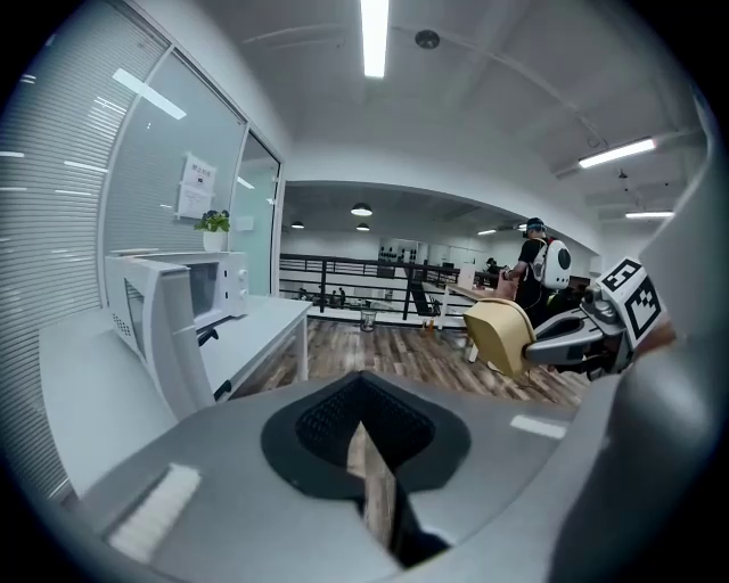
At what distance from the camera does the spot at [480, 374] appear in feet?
4.8
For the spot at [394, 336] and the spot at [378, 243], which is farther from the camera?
spot at [378, 243]
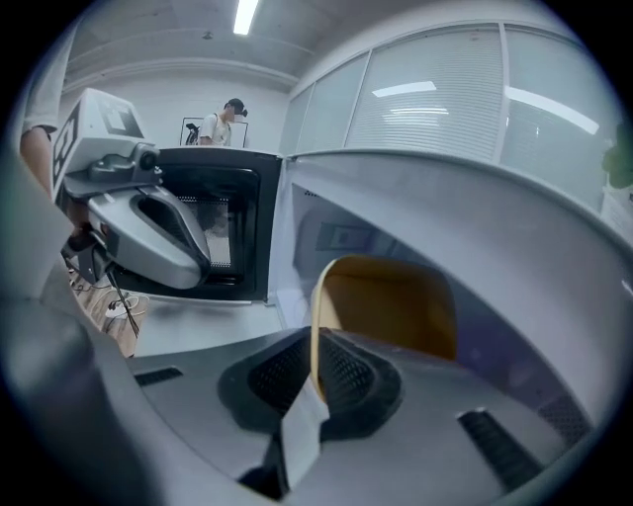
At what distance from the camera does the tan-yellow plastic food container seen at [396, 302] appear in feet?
0.5
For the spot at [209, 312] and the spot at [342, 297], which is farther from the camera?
spot at [209, 312]
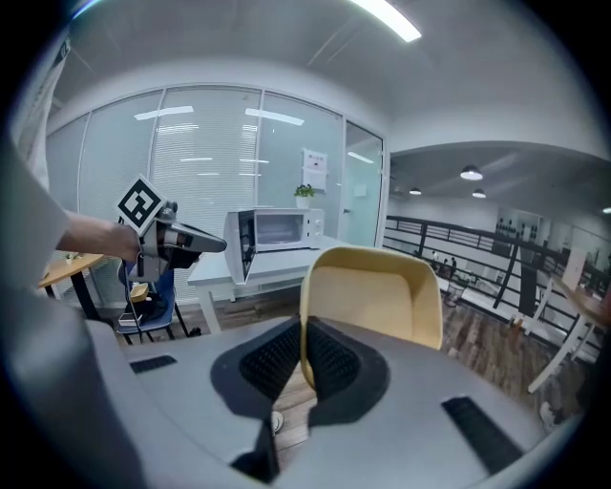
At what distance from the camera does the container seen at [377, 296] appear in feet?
0.5
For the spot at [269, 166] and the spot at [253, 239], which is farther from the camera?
spot at [269, 166]
